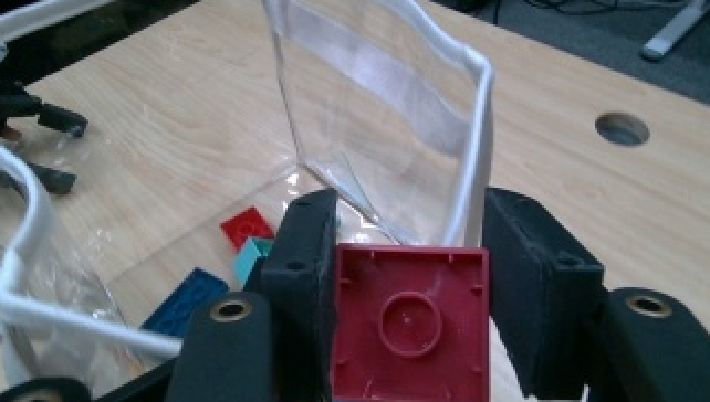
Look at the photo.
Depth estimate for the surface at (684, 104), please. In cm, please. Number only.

46.7

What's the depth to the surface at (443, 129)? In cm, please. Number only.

23.7

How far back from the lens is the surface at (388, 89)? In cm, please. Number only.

28.0

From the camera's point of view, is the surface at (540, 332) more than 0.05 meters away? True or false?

true

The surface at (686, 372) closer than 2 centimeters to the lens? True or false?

false

